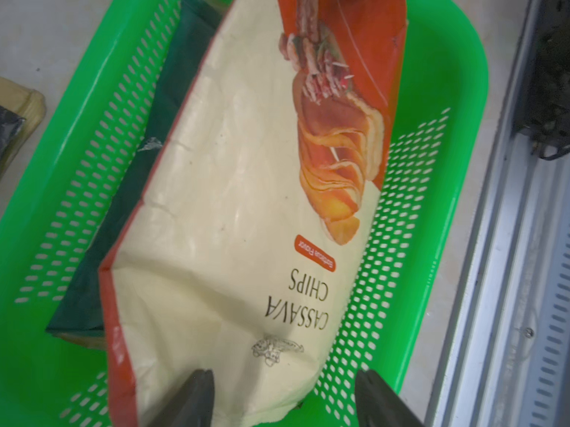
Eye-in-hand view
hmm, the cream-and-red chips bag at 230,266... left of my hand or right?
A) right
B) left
B
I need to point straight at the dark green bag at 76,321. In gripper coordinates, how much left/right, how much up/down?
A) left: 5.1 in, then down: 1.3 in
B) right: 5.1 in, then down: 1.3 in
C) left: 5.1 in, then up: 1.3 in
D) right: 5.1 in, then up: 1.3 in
A
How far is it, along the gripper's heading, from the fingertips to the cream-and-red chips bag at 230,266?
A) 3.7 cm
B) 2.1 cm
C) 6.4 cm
B
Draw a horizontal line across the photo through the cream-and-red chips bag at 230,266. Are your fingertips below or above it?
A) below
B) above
A
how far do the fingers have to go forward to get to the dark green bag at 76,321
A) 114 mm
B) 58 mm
B
